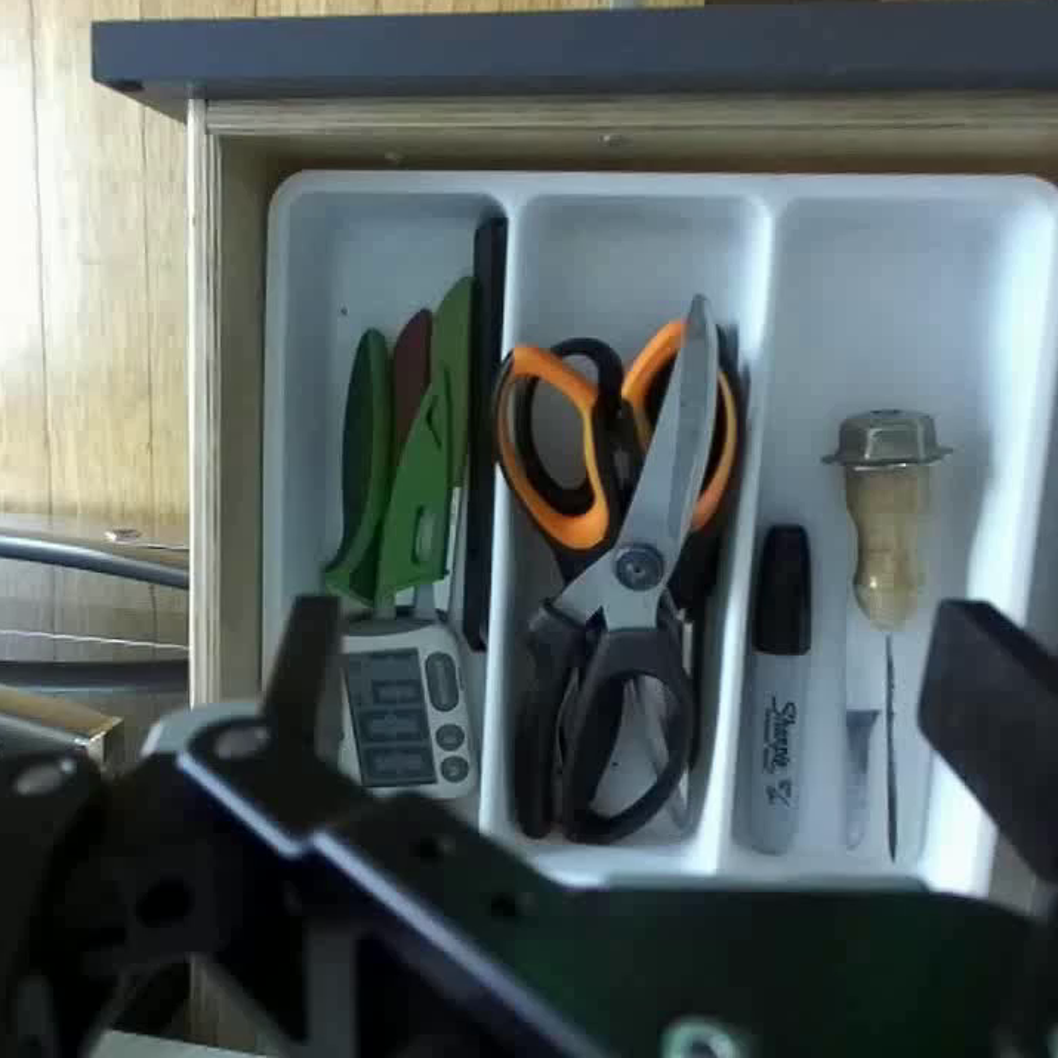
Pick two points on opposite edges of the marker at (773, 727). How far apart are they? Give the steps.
Physical size ≈ 13.8 cm
Edges: (766, 853), (785, 526)
Size in the image = sqrt((785 - 766)^2 + (853 - 526)^2) = 328 px
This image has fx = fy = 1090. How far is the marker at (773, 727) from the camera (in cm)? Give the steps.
Depth = focal length * physical size / size in the image = 1090 * 13.8 / 328 = 45.9 cm
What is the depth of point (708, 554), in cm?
42.1
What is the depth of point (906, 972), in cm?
8.6
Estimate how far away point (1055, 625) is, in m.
0.412
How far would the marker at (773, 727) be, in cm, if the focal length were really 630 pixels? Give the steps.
Depth = focal length * physical size / size in the image = 630 * 13.8 / 328 = 26.5 cm
